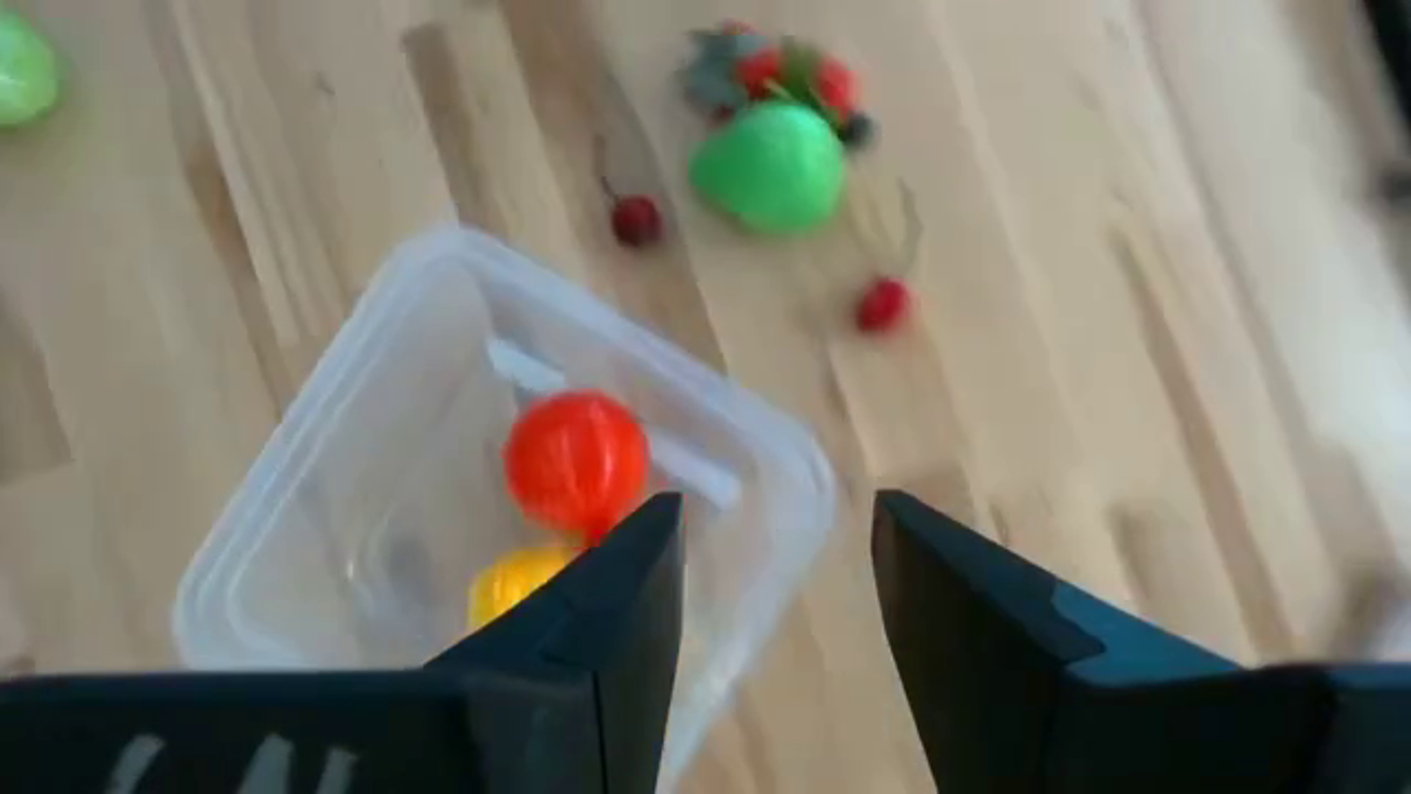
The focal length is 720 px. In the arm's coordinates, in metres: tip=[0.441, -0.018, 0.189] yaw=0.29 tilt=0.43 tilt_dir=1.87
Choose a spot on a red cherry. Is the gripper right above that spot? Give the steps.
Red cherry: pixel (885, 301)
Where the gripper would land: (744, 474)
Offset right in the image: about 0.058 m
Offset up in the image: about 0.071 m
Image right, in the arm's axes = (cos(yaw), sin(yaw)) = (cos(0.29), sin(0.29)) = (0.958, 0.286)
Image up, in the arm's axes = (-sin(yaw), cos(yaw)) = (-0.286, 0.958)
Move = offset right * image right + offset up * image up = 0.058 * (0.958, 0.286) + 0.071 * (-0.286, 0.958) = (0.035, 0.085) m
Target = tip + move = (0.441, -0.018) + (0.035, 0.085) = (0.476, 0.067) m
Length of the move = sqrt(0.035^2 + 0.085^2) = 0.092 m
Lined up (within 0.02 m)? 0.092 >= 0.02, so no
